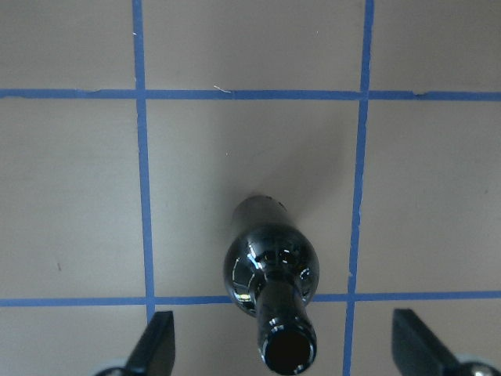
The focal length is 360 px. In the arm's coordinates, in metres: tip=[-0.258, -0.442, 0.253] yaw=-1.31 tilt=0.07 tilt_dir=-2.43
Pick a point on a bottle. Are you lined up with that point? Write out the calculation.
Bottle: pixel (270, 262)
Where the gripper would land: (265, 246)
Offset right in the image ≈ 0.003 m
Offset up in the image ≈ -0.008 m
Image right, in the arm's axes = (cos(yaw), sin(yaw)) = (cos(-1.31), sin(-1.31)) = (0.258, -0.966)
Image up, in the arm's axes = (-sin(yaw), cos(yaw)) = (0.966, 0.258)
Move = offset right × image right + offset up × image up = 0.003 × (0.258, -0.966) + (-0.008) × (0.966, 0.258) = (-0.007, -0.005) m
New position = tip + move = (-0.258, -0.442) + (-0.007, -0.005) = (-0.265, -0.447) m
Distance to move = √((-0.007)² + (-0.005)²) = 0.009 m
Lined up (within 0.02 m)? 0.009 < 0.02, so yes
